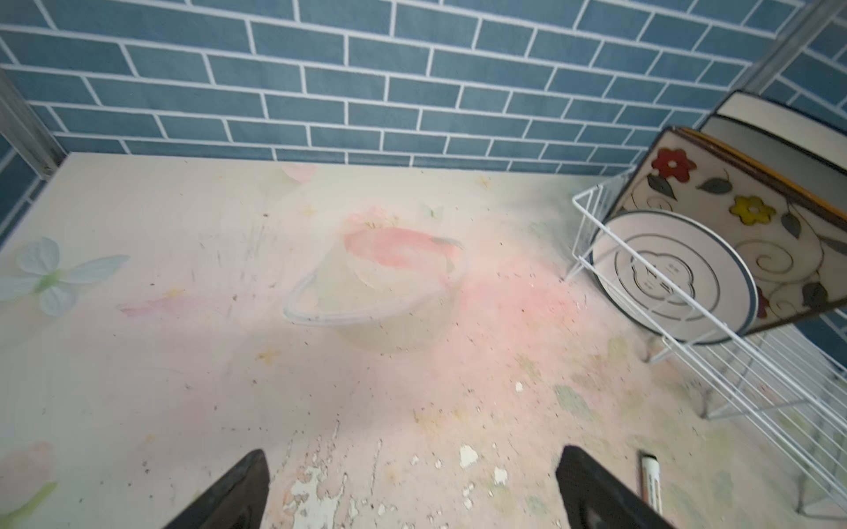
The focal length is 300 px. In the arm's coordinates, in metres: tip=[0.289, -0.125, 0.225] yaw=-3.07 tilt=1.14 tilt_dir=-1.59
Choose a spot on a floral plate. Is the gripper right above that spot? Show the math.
Floral plate: pixel (732, 214)
Going straight down, the gripper lands at: (360, 513)
Gap right in the image ≈ 0.347 m
Gap up in the image ≈ 0.228 m
Image right, in the arm's axes = (cos(yaw), sin(yaw)) = (cos(-3.07), sin(-3.07)) = (-0.997, -0.072)
Image up, in the arm's axes = (-sin(yaw), cos(yaw)) = (0.072, -0.997)
Move = gap right · image right + gap up · image up = 0.347 · (-0.997, -0.072) + 0.228 · (0.072, -0.997) = (-0.330, -0.252) m
New position = tip + move = (0.289, -0.125) + (-0.330, -0.252) = (-0.041, -0.377) m
Length of the move = √((-0.330)² + (-0.252)²) = 0.415 m
Lined up (within 0.02 m)? 0.415 ≥ 0.02, so no
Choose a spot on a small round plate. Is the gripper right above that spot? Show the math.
Small round plate: pixel (698, 262)
Going straight down, the gripper lands at: (360, 513)
Gap right in the image ≈ 0.335 m
Gap up in the image ≈ 0.203 m
Image right, in the arm's axes = (cos(yaw), sin(yaw)) = (cos(-3.07), sin(-3.07)) = (-0.997, -0.072)
Image up, in the arm's axes = (-sin(yaw), cos(yaw)) = (0.072, -0.997)
Move = gap right · image right + gap up · image up = 0.335 · (-0.997, -0.072) + 0.203 · (0.072, -0.997) = (-0.319, -0.227) m
New position = tip + move = (0.289, -0.125) + (-0.319, -0.227) = (-0.030, -0.352) m
Length of the move = √((-0.319)² + (-0.227)²) = 0.392 m
Lined up (within 0.02 m)? 0.392 ≥ 0.02, so no
